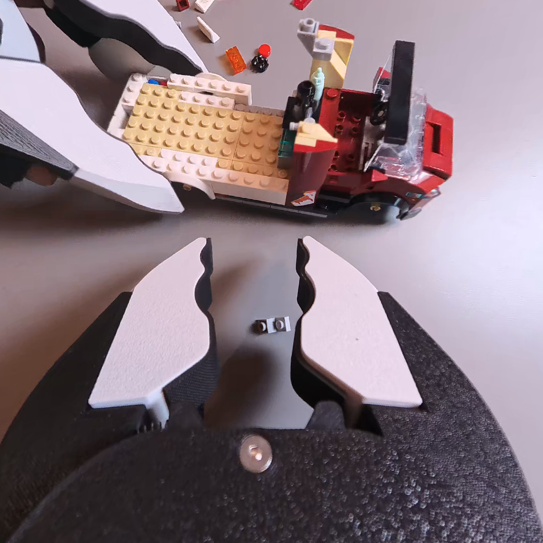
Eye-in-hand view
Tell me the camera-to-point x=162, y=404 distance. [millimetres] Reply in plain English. Looks like 64 millimeters.
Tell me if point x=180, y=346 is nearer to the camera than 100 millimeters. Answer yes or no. Yes.
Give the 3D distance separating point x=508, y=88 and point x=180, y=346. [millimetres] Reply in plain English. That's roughly 236 millimeters.
